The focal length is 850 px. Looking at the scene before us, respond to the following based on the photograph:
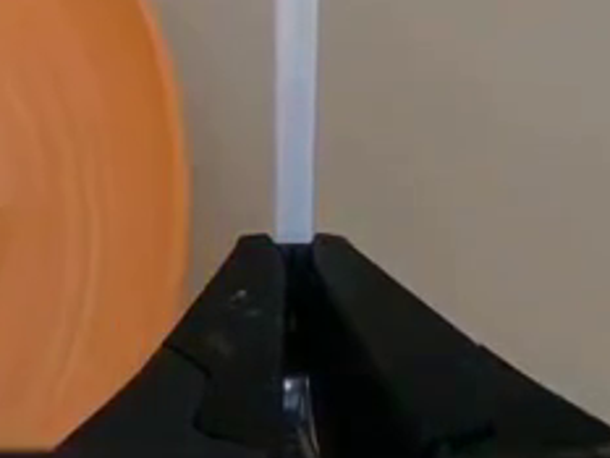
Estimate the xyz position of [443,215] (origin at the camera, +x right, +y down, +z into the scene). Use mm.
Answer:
(27, -3, 171)

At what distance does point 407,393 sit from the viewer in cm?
6.9

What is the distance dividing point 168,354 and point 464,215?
10.8 cm

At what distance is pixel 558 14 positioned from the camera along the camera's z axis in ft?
0.64

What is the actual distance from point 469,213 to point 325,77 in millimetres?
42

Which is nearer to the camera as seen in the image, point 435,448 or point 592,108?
point 435,448

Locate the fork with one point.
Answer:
[289,56]

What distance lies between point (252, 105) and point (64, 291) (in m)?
0.06

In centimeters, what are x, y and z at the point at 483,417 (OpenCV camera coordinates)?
(1.3, 1.4, 6.5)

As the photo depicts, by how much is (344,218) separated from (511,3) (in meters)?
0.07

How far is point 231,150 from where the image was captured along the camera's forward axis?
0.17 meters

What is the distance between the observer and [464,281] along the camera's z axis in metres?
0.17

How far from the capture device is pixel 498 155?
178mm

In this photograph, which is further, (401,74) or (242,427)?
(401,74)

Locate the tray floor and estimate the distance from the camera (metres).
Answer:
(548,56), 0.190 metres

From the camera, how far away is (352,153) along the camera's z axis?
17.6cm

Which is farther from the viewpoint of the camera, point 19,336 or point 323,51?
point 323,51

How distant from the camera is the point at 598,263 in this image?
0.555 feet

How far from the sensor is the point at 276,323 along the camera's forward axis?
3.21 inches
